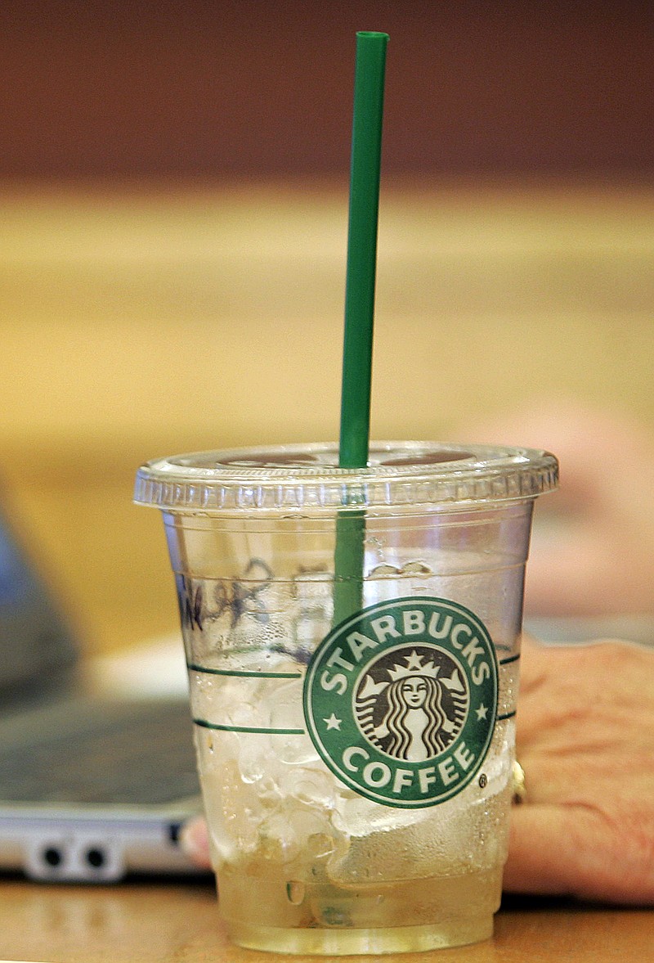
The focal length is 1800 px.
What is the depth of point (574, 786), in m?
0.471
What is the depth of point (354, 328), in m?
0.418
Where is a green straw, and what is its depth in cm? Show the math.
Pixel: (358, 311)
Edges: (348, 614), (368, 32)
Size in pixels = √((368 − 348)² + (614 − 32)²) = 582 px
True size ≈ 13.5 cm
Distance from the camera = focal length × true size ÷ size in pixels = 1800 × 13.5 ÷ 582 = 41.8 cm
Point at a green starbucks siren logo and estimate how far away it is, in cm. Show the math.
Pixel: (404, 699)
Edges: (379, 801), (429, 599)
Size in pixels = √((429 − 379)² + (801 − 599)²) = 208 px
True size ≈ 4.8 cm
Distance from the camera = focal length × true size ÷ size in pixels = 1800 × 4.8 ÷ 208 = 41.5 cm
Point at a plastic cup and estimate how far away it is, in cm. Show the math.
Pixel: (359, 692)
Edges: (336, 446), (363, 951)
Size in pixels = √((363 − 336)² + (951 − 446)²) = 506 px
True size ≈ 11.7 cm
Distance from the camera = focal length × true size ÷ size in pixels = 1800 × 11.7 ÷ 506 = 41.6 cm
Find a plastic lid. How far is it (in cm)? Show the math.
Pixel: (337, 484)
Edges: (137, 484), (556, 473)
Size in pixels = √((556 − 137)² + (484 − 473)²) = 419 px
True size ≈ 9.8 cm
Distance from the camera = focal length × true size ÷ size in pixels = 1800 × 9.8 ÷ 419 = 42.1 cm
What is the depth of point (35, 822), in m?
0.495
